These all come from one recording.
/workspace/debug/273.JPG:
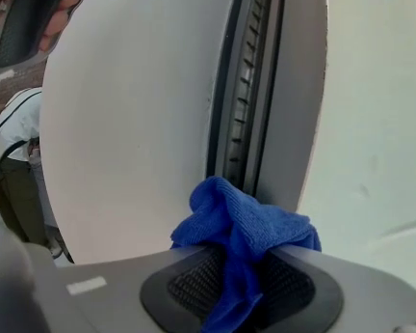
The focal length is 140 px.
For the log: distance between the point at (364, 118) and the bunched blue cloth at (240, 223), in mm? 117 mm
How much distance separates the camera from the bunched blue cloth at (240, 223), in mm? 91 mm
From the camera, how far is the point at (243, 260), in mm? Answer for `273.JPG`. 91 mm
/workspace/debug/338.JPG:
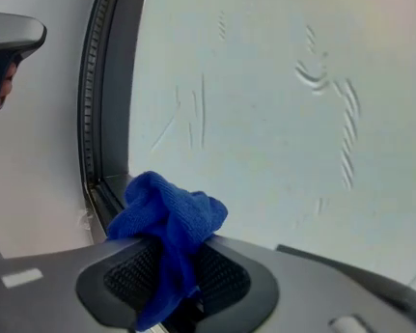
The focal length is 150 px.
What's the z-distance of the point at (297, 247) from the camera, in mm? 98 mm
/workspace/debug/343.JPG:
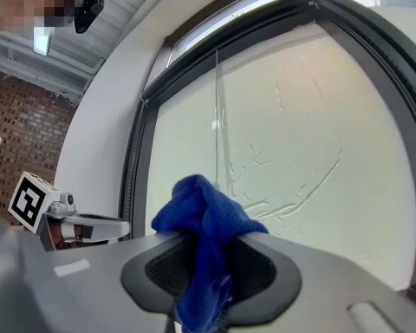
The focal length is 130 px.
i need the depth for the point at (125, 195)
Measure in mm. 488 mm
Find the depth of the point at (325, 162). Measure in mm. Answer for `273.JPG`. 97 mm
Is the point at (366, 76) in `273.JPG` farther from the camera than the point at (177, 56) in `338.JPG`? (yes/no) no
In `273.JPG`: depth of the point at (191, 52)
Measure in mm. 174 mm
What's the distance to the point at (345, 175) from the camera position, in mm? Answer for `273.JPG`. 77 mm
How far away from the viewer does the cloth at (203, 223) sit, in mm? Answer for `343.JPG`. 97 mm
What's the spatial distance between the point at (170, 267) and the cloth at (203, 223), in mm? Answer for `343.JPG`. 40 mm
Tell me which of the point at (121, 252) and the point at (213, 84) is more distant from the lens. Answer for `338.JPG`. the point at (213, 84)
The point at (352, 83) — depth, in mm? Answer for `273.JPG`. 68 mm
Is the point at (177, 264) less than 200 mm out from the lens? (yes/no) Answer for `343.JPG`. yes
